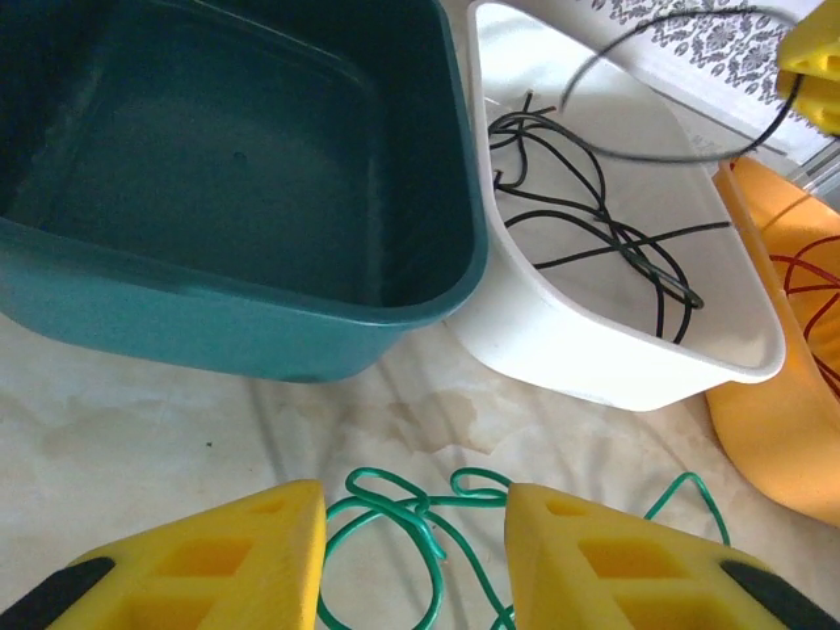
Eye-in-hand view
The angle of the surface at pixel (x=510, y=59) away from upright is 8°.
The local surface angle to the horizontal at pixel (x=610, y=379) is 83°.
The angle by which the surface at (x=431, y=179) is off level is 86°.
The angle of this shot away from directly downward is 43°.
